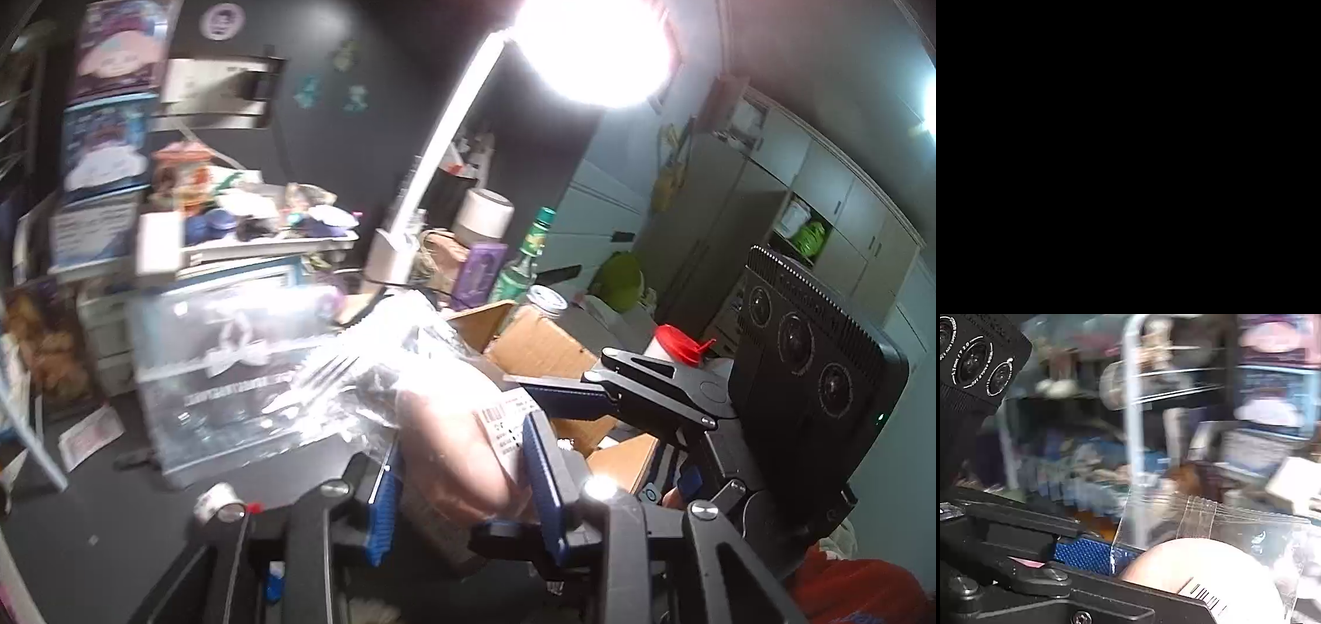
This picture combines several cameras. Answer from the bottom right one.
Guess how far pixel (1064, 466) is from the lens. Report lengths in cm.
58.9cm.
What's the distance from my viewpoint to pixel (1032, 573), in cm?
8.5cm.
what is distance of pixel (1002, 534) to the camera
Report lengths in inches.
5.7in.
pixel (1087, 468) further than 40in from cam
No.
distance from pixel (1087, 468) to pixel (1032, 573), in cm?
47.6cm.
